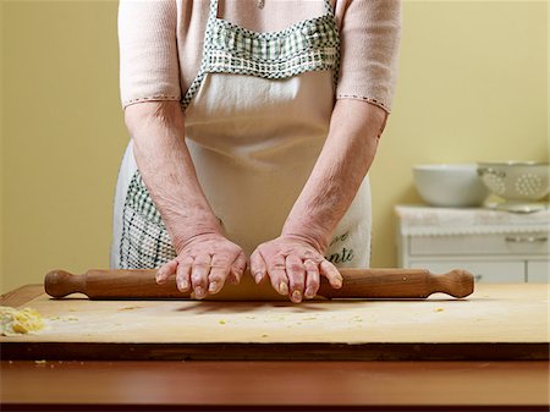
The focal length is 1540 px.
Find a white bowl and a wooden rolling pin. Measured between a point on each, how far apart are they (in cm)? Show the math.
White bowl: pixel (450, 185), depth ≈ 391.7 cm
Wooden rolling pin: pixel (264, 290), depth ≈ 205.6 cm
Difference across the image ≈ 48.8 cm
Depth difference = 391.7 - 205.6 = 186.1 cm
Distance = √(difference across the image² + depth difference²) = √(48.8² + 186.1²) = 192.4 cm
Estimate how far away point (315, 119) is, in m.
2.31
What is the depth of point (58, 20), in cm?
412.0
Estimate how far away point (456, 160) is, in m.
4.18
